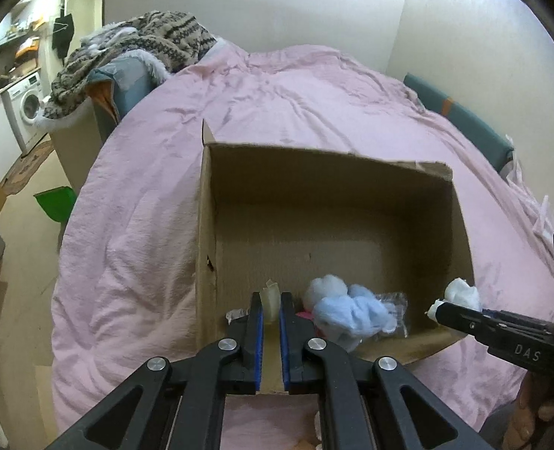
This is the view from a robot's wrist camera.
Between the spot at x=251, y=68 and the spot at x=146, y=161, what's closest to the camera? Answer in a sentence.
Answer:
Of the spot at x=251, y=68 and the spot at x=146, y=161, the one in front from the camera's view is the spot at x=146, y=161.
Camera distance of the spot at x=322, y=88? Answer in a sentence.
Answer:
The image puts the spot at x=322, y=88 at a depth of 924 millimetres.
Which is farther out, the spot at x=258, y=104 or the spot at x=242, y=417? Answer in a sentence.
Answer:
Looking at the spot at x=258, y=104 and the spot at x=242, y=417, the one further back is the spot at x=258, y=104.
The spot at x=111, y=155 and the spot at x=221, y=43: distance? Answer in a sentence.
Answer:
The spot at x=221, y=43 lies at a distance from the spot at x=111, y=155 of about 827 millimetres.
Compare the depth of the spot at x=221, y=43 and the spot at x=111, y=155; which is closer to the camera? Answer in a sentence.
Answer:
Between the spot at x=221, y=43 and the spot at x=111, y=155, the one closer to the camera is the spot at x=111, y=155.
